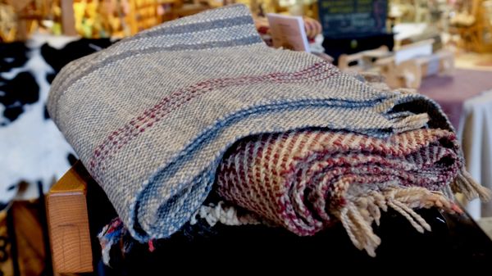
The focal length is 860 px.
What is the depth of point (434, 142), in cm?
102.9
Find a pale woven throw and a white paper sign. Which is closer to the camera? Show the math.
Pale woven throw: at (202, 110), depth ≈ 97.1 cm
White paper sign: at (288, 32), depth ≈ 145.9 cm
Compare the depths: 97.1 < 145.9
Answer: pale woven throw
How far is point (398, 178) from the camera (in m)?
0.983
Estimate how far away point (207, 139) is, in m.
0.942
